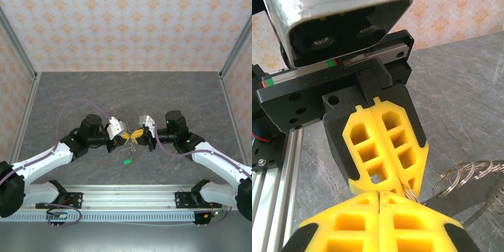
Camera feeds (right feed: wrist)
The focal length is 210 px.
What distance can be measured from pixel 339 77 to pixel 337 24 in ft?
0.135

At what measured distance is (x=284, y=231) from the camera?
0.976 ft

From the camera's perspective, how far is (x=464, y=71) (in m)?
0.517

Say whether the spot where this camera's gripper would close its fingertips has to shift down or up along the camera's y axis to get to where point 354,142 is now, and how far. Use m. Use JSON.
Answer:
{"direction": "up", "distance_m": 0.025}

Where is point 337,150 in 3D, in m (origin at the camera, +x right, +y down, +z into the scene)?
(-0.021, 0.012, 0.106)

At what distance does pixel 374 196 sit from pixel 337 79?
0.214ft

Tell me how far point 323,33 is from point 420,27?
0.675 meters

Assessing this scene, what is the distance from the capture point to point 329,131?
4.16 inches

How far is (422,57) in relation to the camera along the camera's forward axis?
599 mm

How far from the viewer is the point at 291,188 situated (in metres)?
0.347

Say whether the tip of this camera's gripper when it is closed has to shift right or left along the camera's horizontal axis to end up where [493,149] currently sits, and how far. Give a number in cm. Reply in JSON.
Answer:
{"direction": "right", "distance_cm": 19.1}

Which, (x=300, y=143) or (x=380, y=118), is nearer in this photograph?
(x=380, y=118)

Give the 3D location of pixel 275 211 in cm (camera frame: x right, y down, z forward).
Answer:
(-15.9, 13.4, 32.1)

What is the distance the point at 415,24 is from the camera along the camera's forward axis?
0.658 m

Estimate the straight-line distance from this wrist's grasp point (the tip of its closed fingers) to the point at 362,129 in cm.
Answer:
4.0

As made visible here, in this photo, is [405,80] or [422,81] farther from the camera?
[422,81]

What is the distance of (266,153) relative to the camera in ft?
1.313

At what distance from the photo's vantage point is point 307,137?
428mm

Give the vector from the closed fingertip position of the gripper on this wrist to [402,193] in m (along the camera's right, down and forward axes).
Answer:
(0.012, 0.003, 0.020)

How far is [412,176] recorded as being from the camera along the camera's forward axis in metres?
0.117

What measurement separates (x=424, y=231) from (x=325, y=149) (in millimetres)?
355

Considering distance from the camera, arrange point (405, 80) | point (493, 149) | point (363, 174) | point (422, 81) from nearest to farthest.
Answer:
point (363, 174) → point (405, 80) → point (493, 149) → point (422, 81)

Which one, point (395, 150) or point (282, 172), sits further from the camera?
point (282, 172)

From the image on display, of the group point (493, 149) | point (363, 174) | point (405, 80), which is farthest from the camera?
point (493, 149)

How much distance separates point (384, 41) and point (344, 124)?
0.064 meters

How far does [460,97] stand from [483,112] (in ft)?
0.214

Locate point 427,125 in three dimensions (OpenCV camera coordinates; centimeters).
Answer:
(9.7, -0.1, 40.1)
